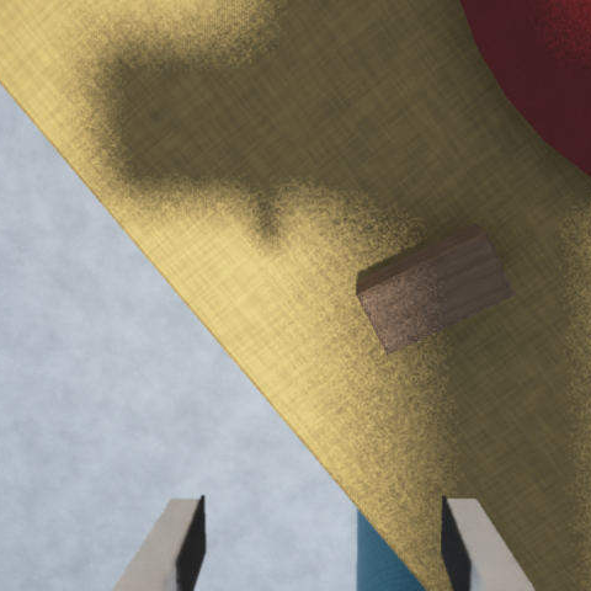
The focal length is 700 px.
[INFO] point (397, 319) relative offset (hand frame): right 3.0 cm, up 0.7 cm and forward 15.8 cm
